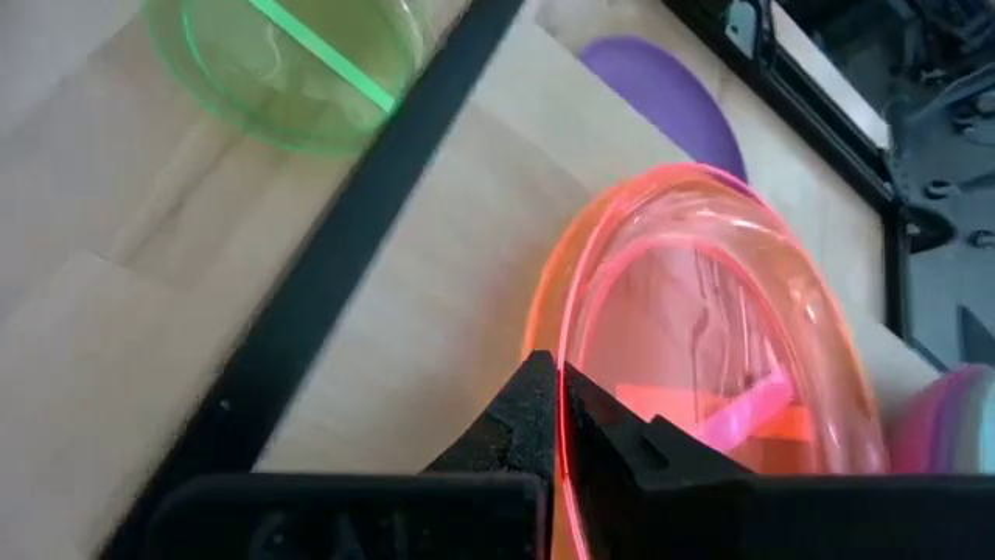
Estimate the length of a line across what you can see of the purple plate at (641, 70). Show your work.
Physical span ≈ 15.6 cm
Opposite edges: (605, 39), (744, 162)
Apparent span = √((744 - 605)² + (162 - 39)²) = 186 px
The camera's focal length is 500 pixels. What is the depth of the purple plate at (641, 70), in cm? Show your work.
Distance from the camera = focal length · physical span / apparent span = 500 · 15.6 / 186 = 41.9 cm
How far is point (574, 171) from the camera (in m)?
0.148
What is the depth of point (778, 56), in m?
0.530
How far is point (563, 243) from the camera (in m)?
0.139
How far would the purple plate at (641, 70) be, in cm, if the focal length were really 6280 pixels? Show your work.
Distance from the camera = focal length · physical span / apparent span = 6280 · 15.6 / 186 = 526.7 cm
